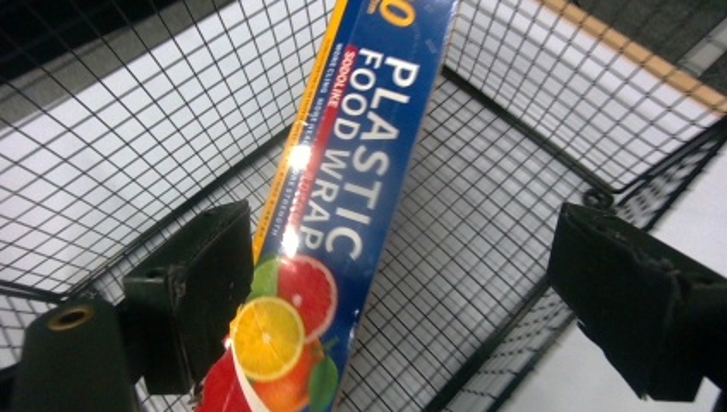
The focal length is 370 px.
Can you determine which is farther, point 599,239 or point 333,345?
point 333,345

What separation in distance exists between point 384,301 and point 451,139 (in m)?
0.130

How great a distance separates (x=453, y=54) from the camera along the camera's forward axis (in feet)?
1.028

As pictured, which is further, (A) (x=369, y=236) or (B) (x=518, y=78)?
(B) (x=518, y=78)

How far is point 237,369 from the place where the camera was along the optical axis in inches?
5.58

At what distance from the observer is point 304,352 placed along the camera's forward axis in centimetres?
14.2

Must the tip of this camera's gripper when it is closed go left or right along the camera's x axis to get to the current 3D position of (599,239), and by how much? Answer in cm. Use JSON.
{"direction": "right", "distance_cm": 3.8}

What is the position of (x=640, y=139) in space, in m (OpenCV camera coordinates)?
(0.212, -0.050, 0.282)

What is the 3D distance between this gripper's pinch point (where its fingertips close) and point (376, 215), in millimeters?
34

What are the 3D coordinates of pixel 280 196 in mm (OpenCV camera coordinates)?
(-33, -4, 149)

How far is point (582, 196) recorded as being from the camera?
0.259m

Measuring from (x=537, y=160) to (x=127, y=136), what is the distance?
12.29 inches

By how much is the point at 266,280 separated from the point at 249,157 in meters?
0.153

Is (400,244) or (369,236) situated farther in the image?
(400,244)

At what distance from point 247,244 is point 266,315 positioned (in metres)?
0.067

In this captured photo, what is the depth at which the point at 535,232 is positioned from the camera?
250mm

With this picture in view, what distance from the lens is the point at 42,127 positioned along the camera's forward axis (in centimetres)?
29.2

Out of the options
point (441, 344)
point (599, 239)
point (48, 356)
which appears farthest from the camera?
point (441, 344)

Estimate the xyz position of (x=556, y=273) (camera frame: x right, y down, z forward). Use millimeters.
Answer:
(46, 16, 87)

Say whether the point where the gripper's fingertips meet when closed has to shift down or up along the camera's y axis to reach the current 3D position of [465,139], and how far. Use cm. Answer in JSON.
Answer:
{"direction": "up", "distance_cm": 5.6}

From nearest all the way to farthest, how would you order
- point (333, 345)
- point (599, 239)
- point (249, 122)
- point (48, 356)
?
point (48, 356) → point (599, 239) → point (333, 345) → point (249, 122)

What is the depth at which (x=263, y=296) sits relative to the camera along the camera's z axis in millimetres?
145

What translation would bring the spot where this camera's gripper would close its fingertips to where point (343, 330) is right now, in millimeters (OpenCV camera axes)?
(-16, 41, 30)

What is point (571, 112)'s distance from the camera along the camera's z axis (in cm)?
28.8

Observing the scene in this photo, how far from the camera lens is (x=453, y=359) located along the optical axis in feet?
0.719

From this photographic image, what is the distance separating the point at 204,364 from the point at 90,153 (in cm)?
28.7

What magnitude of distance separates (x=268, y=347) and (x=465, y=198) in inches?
6.76
